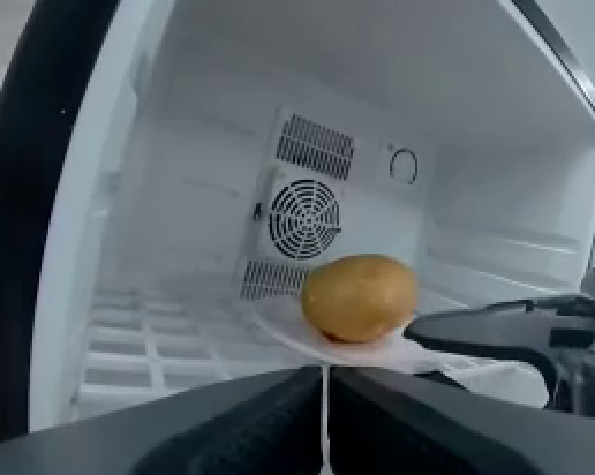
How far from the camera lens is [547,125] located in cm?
26.7

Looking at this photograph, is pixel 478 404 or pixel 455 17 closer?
pixel 478 404

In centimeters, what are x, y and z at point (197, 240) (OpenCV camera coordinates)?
(-9.1, 0.4, 31.3)

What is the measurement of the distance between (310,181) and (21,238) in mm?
292

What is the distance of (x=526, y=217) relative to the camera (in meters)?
0.32

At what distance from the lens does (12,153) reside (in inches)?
2.89

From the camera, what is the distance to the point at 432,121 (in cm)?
34.1

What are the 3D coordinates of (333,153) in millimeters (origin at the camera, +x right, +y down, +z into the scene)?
(37, -89, 359)

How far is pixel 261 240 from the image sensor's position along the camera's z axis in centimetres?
34.1

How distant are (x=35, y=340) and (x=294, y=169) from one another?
0.927ft

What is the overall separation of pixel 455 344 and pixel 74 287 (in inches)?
6.81

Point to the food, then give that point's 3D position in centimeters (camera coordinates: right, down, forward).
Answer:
(360,296), at (4.2, 4.0, 22.9)

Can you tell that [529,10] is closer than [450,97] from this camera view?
Yes

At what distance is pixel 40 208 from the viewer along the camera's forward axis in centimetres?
8.0

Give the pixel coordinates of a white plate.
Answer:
(287, 335)

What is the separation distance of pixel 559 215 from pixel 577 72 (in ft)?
0.46

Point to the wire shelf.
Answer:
(162, 321)

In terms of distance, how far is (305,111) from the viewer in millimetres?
334

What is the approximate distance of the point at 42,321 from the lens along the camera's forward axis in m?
0.09

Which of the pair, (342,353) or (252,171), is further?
(252,171)
